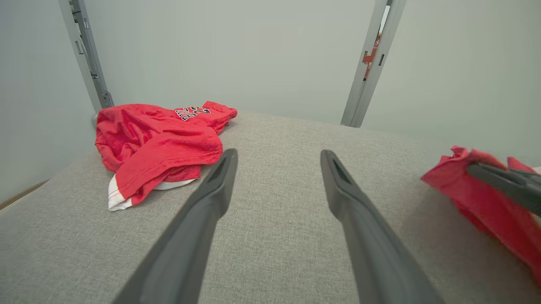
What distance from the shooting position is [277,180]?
0.278m

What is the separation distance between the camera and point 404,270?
0.051 metres

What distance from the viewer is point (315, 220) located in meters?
0.232

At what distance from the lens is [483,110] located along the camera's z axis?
66.9 centimetres

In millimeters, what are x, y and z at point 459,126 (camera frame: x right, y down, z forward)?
(674, -66, 710)

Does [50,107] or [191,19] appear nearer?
[50,107]

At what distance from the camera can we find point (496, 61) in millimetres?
588

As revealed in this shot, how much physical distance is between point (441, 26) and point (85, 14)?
1.173 metres

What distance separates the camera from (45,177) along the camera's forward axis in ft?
1.690

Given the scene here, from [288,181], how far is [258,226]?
0.257 feet

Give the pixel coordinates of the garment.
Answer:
(478, 198)

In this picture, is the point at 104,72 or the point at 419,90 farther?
the point at 104,72

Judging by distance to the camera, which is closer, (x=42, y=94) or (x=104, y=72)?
(x=42, y=94)

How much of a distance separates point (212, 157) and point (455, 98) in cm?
81.7

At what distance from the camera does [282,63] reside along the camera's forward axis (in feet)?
2.272

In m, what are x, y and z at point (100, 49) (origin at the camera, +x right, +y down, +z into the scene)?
(-0.654, -0.367, 0.759)

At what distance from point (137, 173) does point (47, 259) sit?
0.356 feet

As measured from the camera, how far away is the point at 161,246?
57mm
